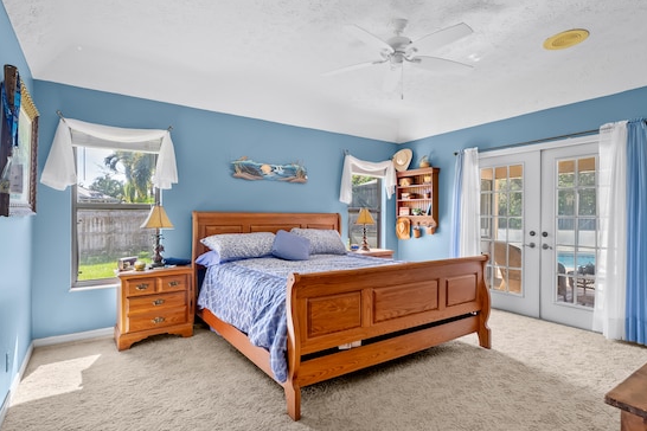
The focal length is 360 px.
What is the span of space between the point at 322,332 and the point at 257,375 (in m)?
0.77

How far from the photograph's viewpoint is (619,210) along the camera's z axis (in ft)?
11.9

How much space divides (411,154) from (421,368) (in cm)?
364

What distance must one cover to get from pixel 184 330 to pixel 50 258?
4.65 ft

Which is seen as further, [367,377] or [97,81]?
[97,81]

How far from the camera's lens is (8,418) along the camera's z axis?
7.04 ft

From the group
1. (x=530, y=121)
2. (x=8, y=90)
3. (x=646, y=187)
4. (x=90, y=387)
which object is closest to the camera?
(x=8, y=90)

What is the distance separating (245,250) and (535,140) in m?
3.64

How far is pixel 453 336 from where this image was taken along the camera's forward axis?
318cm

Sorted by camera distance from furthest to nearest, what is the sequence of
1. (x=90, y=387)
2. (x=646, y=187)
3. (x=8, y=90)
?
(x=646, y=187) > (x=90, y=387) > (x=8, y=90)

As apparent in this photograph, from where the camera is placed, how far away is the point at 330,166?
207 inches

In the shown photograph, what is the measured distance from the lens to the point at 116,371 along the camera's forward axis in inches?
111

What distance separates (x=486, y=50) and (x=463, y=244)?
8.36 feet

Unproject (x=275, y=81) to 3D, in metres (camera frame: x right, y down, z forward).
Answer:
(-0.54, -1.52, 4.07)

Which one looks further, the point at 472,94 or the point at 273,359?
the point at 472,94

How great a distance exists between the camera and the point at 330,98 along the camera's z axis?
4730mm

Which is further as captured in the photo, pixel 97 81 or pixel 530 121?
pixel 530 121

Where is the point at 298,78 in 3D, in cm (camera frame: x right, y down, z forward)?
(-28, -152, 401)

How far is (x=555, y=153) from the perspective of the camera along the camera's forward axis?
13.9 feet

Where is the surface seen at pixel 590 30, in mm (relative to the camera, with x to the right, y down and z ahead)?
(2151, -1493, 2939)

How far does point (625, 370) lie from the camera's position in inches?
115

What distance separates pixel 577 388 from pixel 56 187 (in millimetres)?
4580

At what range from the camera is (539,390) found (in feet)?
8.39
